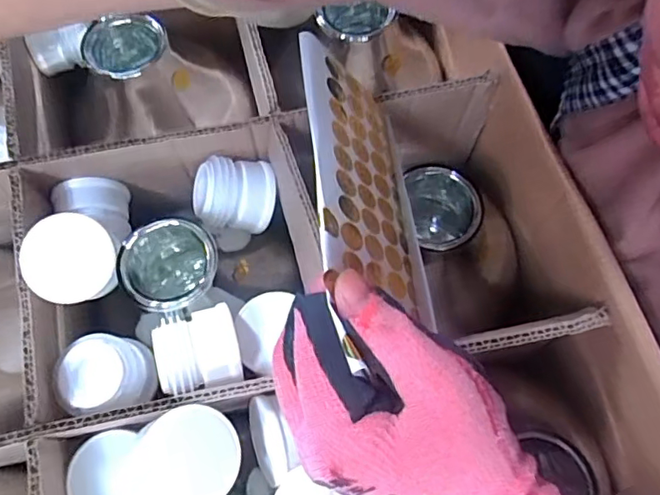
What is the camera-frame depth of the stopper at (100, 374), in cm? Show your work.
Edges: (54, 376), (157, 376)
Physical span across the line of sight ~ 5.5 cm
Apparent span = 157 - 54 = 103 px
Focal length ~ 550 px
Distance from the camera = focal length * physical span / apparent span = 550 * 5.5 / 103 = 29.4 cm
